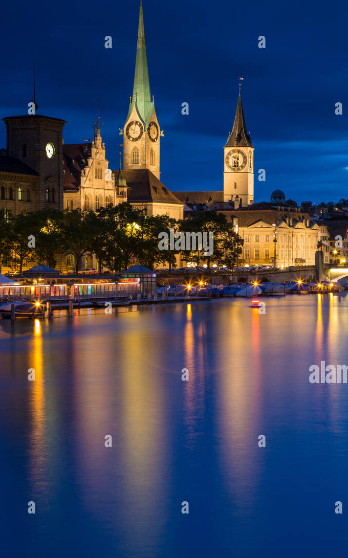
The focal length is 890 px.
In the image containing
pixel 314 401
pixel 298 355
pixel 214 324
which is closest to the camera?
pixel 314 401

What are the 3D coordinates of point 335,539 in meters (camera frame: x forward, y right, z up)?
(18.18, 3.29, -5.31)

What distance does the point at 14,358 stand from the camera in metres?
45.6

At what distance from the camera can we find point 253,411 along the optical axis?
31.8m

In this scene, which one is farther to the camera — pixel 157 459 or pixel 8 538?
pixel 157 459

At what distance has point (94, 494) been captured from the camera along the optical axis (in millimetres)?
21009

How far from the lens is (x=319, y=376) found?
4155 centimetres

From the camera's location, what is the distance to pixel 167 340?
5726 centimetres

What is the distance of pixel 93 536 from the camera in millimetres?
18321

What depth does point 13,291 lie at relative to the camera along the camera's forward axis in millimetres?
78030

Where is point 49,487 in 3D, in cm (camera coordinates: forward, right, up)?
(2155, -300, -502)

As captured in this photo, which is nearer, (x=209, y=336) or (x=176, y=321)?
(x=209, y=336)

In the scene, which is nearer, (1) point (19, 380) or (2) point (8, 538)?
(2) point (8, 538)

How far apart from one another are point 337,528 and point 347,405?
15177 millimetres

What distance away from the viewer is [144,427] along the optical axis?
28635mm

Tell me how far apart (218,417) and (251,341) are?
2797 centimetres

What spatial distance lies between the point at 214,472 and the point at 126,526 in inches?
187

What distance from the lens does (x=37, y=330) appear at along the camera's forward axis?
6291 centimetres

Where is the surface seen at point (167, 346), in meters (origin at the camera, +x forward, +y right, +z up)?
(53.51, -0.38, -4.06)

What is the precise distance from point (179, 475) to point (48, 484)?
334 cm

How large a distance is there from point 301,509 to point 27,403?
15.2 m

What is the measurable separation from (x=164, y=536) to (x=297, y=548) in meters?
2.72

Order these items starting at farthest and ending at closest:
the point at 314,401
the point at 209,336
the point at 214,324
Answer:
the point at 214,324
the point at 209,336
the point at 314,401
